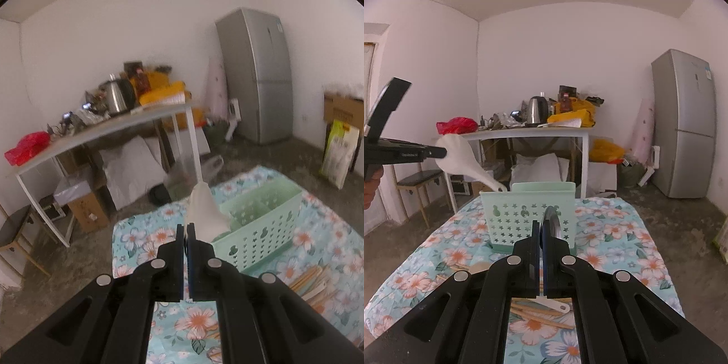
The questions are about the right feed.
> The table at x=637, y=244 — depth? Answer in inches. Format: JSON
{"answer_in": 13.6}
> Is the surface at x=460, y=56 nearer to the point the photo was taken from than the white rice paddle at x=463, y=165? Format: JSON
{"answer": false}
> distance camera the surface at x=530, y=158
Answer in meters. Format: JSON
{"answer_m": 1.632}
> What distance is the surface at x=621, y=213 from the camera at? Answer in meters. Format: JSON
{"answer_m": 0.471}
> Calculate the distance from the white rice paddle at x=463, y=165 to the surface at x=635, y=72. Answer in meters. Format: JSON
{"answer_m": 2.310}
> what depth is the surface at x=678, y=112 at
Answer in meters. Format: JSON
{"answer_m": 1.193}
